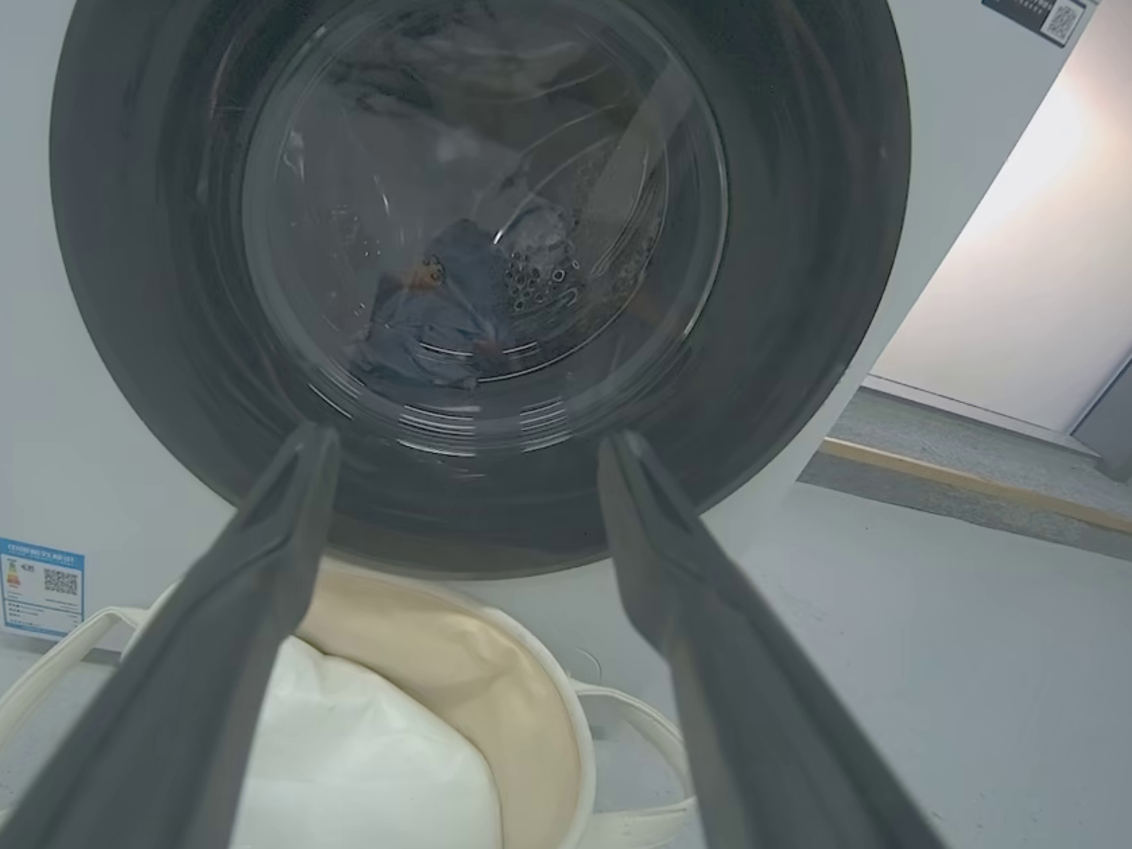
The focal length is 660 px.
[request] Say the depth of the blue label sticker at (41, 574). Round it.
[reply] about 55 centimetres
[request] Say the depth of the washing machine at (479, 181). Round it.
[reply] about 44 centimetres
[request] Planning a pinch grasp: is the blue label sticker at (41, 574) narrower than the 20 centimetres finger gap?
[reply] yes
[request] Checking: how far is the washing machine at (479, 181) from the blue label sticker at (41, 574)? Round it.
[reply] about 49 centimetres
